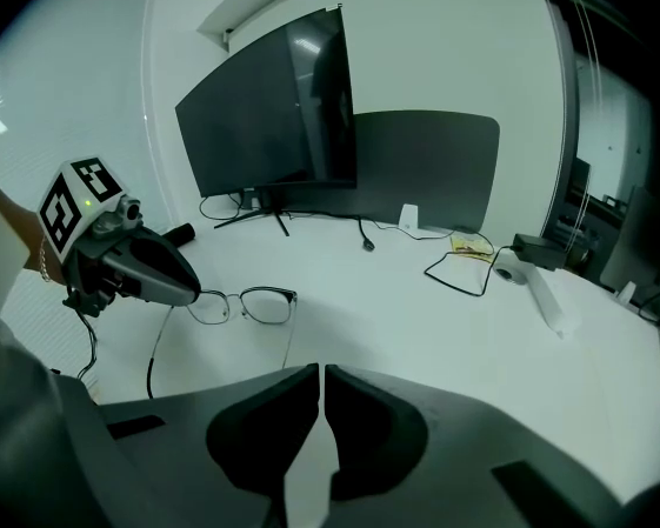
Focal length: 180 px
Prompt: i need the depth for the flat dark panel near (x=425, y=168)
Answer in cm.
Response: 33.0 centimetres

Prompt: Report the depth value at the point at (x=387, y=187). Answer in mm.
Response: 393 millimetres

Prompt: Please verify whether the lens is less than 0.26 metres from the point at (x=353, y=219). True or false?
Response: false

